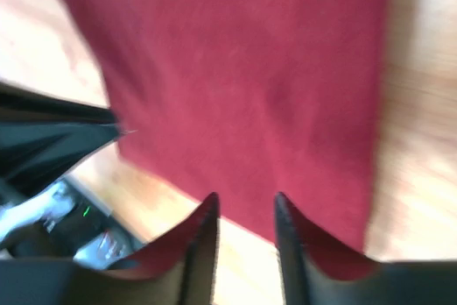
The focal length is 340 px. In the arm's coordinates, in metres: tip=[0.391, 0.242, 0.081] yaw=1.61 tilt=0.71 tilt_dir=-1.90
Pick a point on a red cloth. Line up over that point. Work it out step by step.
Red cloth: at (237, 50)
Spot straight below the gripper: (310, 143)
Offset right in the picture ≈ -0.051 m
Offset up in the picture ≈ 0.040 m
Picture right, in the arm's axes = (cos(yaw), sin(yaw)) = (cos(1.61), sin(1.61)) = (-0.039, 0.999)
Picture up, in the arm's axes = (-sin(yaw), cos(yaw)) = (-0.999, -0.039)
Move = offset right * picture right + offset up * picture up = -0.051 * (-0.039, 0.999) + 0.040 * (-0.999, -0.039) = (-0.038, -0.053) m
Goal = tip + move = (0.391, 0.242) + (-0.038, -0.053) = (0.353, 0.189) m
Length of the move = sqrt((-0.038)^2 + (-0.053)^2) = 0.065 m
Lined up before moving (within 0.02 m)? 0.065 >= 0.02, so no
